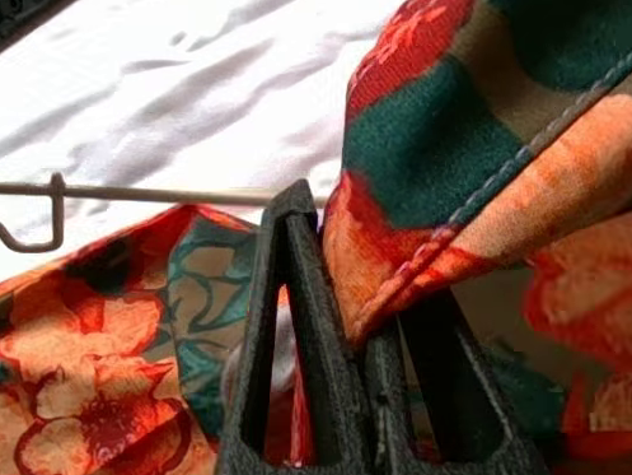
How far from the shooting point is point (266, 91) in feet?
1.796

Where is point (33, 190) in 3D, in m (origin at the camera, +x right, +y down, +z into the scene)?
(-0.187, -0.031, 0.528)

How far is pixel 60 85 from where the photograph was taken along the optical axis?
56.0cm

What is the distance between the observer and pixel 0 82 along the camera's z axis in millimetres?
566

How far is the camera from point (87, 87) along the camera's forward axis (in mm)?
558

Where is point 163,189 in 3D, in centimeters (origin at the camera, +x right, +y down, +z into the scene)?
(-10.0, -3.1, 52.7)

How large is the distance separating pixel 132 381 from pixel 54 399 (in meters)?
0.052

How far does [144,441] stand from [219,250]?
0.382 feet

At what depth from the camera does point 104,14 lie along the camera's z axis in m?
0.581

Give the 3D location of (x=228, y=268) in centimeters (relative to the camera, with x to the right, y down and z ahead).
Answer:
(-5.2, 1.8, 46.8)

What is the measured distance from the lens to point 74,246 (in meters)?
0.513

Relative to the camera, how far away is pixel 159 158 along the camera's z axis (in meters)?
0.535

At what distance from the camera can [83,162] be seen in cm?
53.8

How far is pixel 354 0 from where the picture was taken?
0.567m
